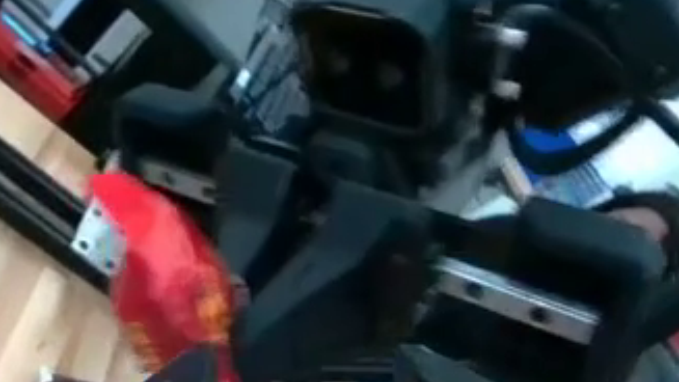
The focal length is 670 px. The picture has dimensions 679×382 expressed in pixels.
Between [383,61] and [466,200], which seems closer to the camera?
[383,61]

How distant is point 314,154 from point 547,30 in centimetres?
9.3

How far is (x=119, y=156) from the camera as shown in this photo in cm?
26.3

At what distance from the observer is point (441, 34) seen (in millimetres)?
202

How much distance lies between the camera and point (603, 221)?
20.1cm

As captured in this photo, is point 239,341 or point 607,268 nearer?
point 239,341

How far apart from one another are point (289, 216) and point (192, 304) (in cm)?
7.5

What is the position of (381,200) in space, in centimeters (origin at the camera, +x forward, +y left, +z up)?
(20.0, -1.1, -0.3)

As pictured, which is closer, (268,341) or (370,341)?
(268,341)

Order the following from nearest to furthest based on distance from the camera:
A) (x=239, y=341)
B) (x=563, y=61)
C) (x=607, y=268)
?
(x=239, y=341), (x=607, y=268), (x=563, y=61)

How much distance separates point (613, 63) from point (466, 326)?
0.339ft

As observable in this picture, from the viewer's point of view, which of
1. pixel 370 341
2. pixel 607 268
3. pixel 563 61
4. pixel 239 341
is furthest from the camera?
pixel 563 61

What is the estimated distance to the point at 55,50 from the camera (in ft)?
5.622

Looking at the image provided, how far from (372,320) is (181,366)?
0.396 feet

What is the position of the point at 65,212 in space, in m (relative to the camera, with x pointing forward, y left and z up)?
(0.614, 0.261, -0.020)

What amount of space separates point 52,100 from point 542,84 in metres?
1.516

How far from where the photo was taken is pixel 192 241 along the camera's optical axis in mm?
149

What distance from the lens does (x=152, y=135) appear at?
9.73 inches

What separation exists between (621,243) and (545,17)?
0.093 m

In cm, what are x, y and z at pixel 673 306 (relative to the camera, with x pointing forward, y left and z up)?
(66.8, -31.1, -11.0)

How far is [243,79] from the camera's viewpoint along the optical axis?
2.928 feet

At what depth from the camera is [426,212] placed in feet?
0.642

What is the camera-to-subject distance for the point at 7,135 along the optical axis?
632 millimetres
